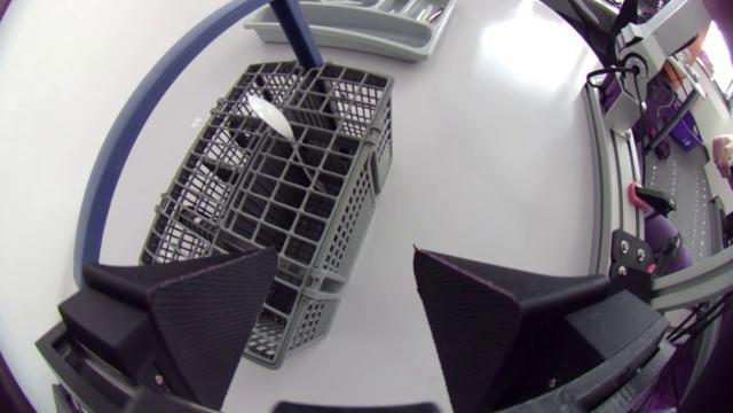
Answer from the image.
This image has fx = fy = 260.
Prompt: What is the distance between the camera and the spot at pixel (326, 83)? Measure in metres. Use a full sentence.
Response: The spot at pixel (326, 83) is at a depth of 0.200 metres.

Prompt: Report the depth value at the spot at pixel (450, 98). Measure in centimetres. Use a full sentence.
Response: The camera is separated from the spot at pixel (450, 98) by 32.3 centimetres.

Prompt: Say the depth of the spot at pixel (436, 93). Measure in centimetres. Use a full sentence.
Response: Seen from the camera, the spot at pixel (436, 93) lies at a depth of 32.9 centimetres.

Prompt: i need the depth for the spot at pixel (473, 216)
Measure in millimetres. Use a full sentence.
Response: In this image, the depth of the spot at pixel (473, 216) is roughly 254 millimetres.

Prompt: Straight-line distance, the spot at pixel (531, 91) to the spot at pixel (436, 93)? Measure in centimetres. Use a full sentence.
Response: Measured point to point, the spot at pixel (531, 91) and the spot at pixel (436, 93) are 16.2 centimetres apart.

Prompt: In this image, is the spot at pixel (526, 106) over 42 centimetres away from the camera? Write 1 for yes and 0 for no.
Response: 0

